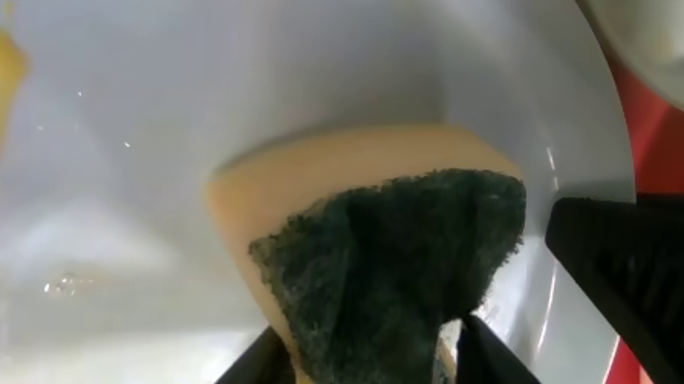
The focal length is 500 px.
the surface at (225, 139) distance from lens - 0.098 m
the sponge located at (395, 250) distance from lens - 0.082 m
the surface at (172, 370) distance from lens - 0.107 m
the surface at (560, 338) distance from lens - 0.140 m
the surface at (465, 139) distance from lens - 0.111 m
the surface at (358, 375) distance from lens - 0.086 m
